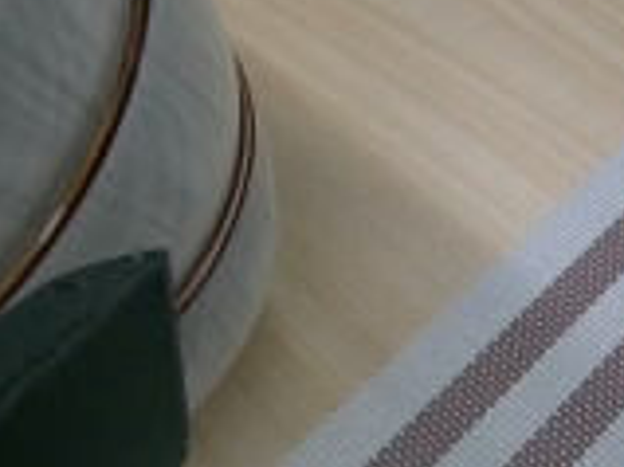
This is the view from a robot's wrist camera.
Prompt: Which of point (445, 311) and point (425, 96) is at the front, depth-wise?
Response: It looks like point (445, 311) is nearer.

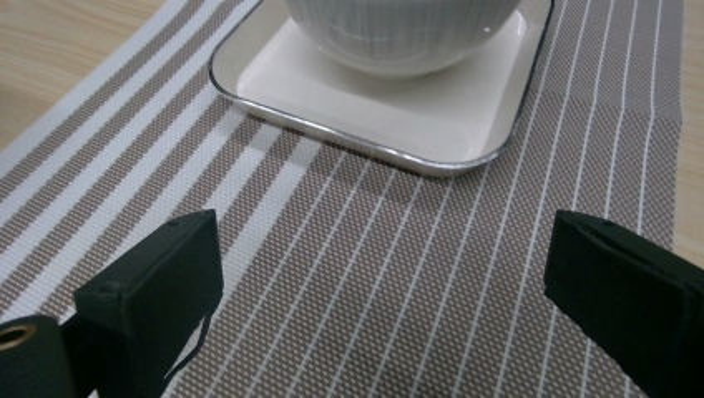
Prompt: Which of point (155, 63) and point (447, 305) is at the front, depth-wise?
Response: It looks like point (447, 305) is nearer.

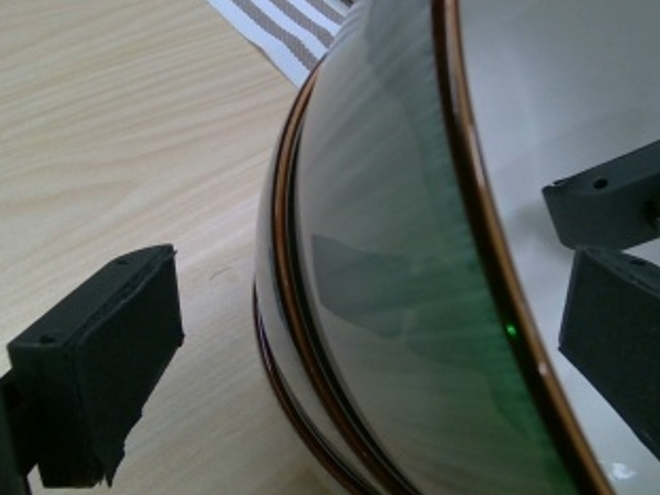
Prompt: Which of point (72, 318) and point (221, 51) is at the front, depth-wise?
Response: It looks like point (72, 318) is nearer.

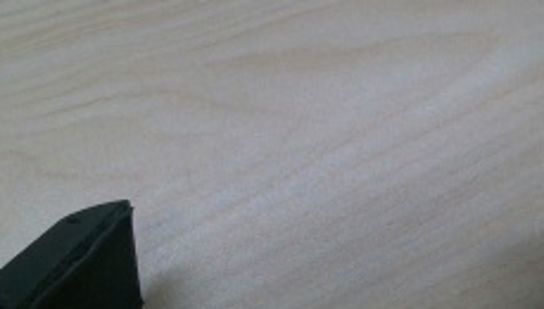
Prompt: Which of point (395, 246) and point (184, 86) is at the front, depth-wise?
Response: It looks like point (395, 246) is nearer.

